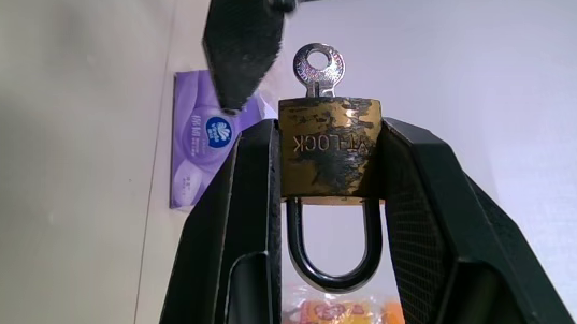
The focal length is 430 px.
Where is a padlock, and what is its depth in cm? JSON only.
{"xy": [329, 132], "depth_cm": 9.4}
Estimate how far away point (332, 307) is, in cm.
40.4
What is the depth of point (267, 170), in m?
0.078
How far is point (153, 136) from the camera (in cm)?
30.6
